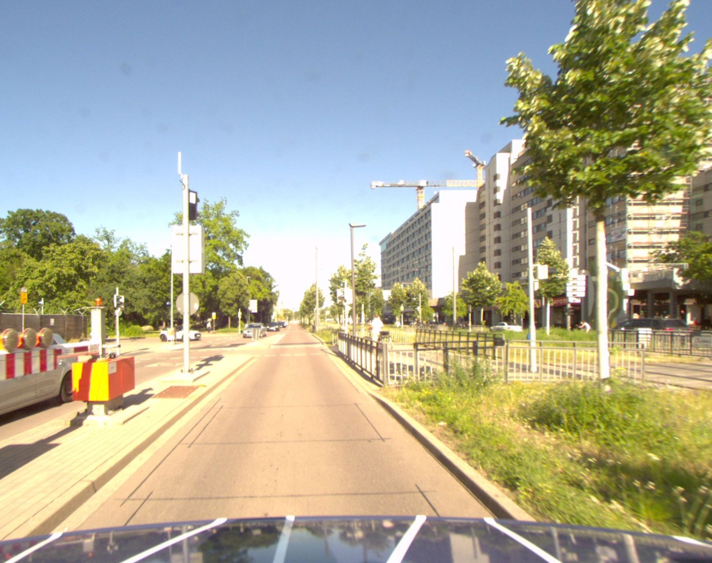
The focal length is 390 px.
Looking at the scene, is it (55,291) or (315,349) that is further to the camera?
(55,291)

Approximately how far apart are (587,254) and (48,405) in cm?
7724

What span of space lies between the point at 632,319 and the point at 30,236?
308 feet

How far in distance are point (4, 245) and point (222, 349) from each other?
176 feet

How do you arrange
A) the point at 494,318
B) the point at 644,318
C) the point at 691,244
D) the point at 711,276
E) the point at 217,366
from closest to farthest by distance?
the point at 217,366
the point at 711,276
the point at 691,244
the point at 644,318
the point at 494,318

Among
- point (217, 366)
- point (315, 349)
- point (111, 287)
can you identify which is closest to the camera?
point (217, 366)

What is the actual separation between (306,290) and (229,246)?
16.7 metres

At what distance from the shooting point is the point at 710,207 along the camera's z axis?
201 ft

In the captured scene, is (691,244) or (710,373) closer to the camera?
(710,373)

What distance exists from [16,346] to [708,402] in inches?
493

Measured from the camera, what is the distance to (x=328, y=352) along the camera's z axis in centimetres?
1802

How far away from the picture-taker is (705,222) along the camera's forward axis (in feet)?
202

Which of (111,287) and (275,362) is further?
(111,287)

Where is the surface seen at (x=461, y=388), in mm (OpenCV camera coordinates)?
(2003, 2163, 8045)

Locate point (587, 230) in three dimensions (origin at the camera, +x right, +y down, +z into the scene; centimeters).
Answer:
(3577, -764, 7122)

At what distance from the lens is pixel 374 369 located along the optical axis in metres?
9.03

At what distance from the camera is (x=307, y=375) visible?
430 inches

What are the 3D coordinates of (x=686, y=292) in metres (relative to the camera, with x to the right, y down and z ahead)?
(33.53, 1.59, 47.38)

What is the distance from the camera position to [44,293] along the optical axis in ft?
82.4

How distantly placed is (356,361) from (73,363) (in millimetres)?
8381

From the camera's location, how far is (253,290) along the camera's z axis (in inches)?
2692

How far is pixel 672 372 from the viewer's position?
12.9 metres

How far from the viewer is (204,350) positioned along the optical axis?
2127cm
